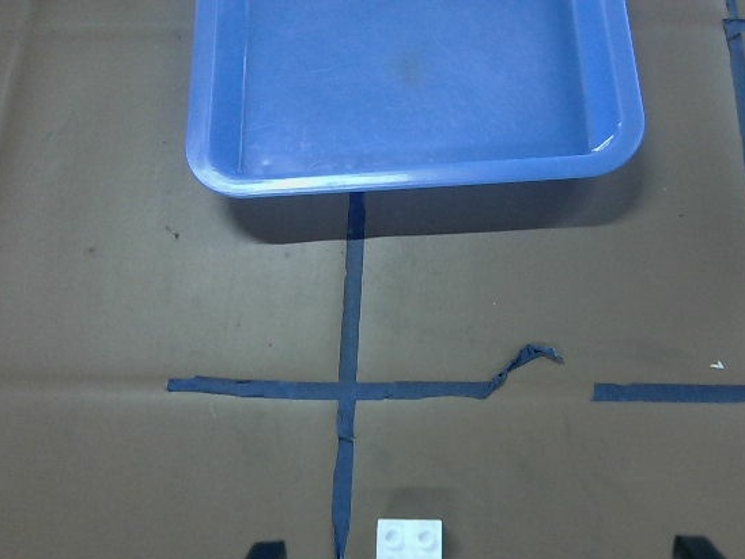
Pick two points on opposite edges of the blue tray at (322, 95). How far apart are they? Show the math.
Real span ≈ 25.8 cm
Opposite edges: (191, 98), (639, 98)
Apparent span = 639 - 191 = 448 px
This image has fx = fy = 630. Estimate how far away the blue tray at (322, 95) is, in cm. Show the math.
Depth = focal length * real span / apparent span = 630 * 25.8 / 448 = 36.3 cm
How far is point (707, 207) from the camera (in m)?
0.369
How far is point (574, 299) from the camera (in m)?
0.356
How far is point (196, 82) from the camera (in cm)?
37.3
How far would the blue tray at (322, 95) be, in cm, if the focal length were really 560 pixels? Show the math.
Depth = focal length * real span / apparent span = 560 * 25.8 / 448 = 32.2 cm
